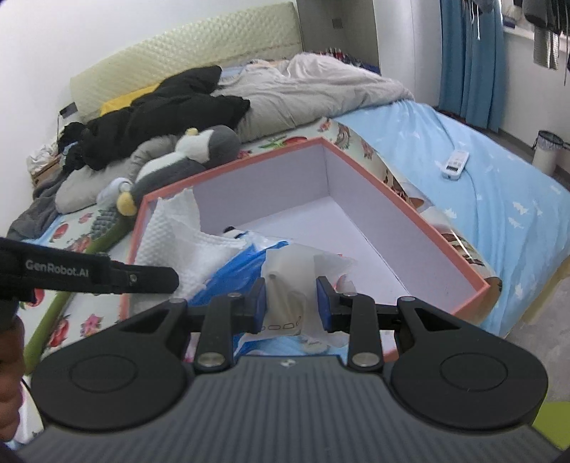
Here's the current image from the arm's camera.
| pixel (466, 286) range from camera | 7 in |
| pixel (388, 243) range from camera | 13 in |
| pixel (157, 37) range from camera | 55 in |
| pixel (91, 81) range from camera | 54 in |
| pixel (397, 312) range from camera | 3 in |
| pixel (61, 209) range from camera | 25 in |
